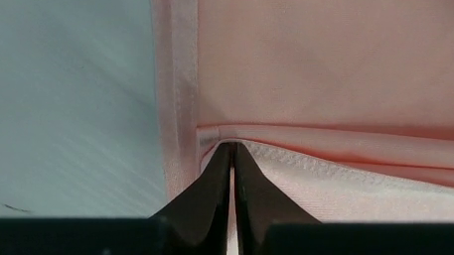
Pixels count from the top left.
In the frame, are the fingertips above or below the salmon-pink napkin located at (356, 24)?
Below
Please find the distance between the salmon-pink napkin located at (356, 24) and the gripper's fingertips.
Roughly 0.066 meters
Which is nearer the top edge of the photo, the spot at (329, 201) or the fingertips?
The fingertips
